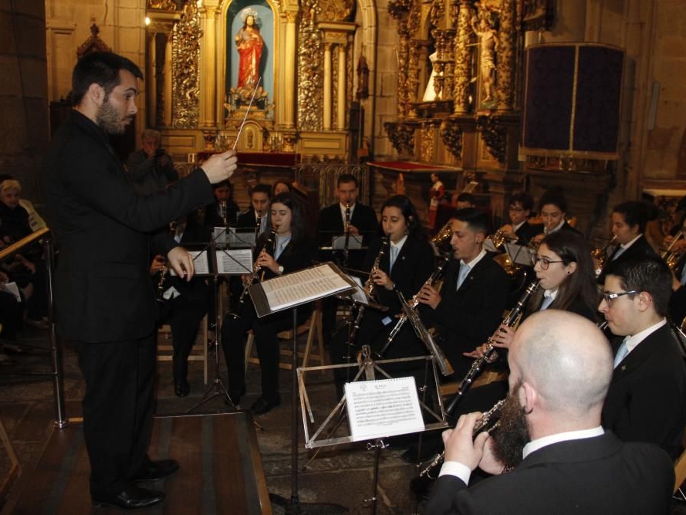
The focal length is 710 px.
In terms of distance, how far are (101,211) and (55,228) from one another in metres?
0.27

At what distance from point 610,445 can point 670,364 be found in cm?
98

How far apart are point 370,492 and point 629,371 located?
165 cm

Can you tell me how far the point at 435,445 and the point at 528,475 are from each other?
2.46m

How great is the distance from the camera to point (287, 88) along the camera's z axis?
14677 millimetres

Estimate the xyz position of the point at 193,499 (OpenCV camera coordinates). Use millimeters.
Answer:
(-642, 1040, 3080)

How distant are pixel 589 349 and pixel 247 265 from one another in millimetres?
3284

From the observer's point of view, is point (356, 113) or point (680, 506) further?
point (356, 113)

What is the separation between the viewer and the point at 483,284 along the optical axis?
4162 mm

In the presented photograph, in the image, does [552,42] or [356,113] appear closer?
[552,42]

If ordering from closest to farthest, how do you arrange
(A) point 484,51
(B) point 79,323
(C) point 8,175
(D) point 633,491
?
(D) point 633,491
(B) point 79,323
(C) point 8,175
(A) point 484,51

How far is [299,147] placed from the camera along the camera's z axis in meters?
14.8

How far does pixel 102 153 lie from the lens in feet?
8.87

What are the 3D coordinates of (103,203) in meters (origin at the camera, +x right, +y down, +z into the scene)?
(-0.87, -0.20, 2.63)

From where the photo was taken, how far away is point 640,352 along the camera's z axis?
8.59 ft

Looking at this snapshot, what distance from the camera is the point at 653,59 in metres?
7.30

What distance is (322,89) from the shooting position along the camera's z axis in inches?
591

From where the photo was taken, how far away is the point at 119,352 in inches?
111

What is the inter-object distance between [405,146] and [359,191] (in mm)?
1365

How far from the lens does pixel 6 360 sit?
222 inches

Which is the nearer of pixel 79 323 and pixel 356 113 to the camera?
pixel 79 323

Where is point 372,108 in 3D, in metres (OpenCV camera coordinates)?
(0.60, -3.06, 14.65)

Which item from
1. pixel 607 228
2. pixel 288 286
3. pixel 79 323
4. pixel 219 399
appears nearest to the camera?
pixel 79 323
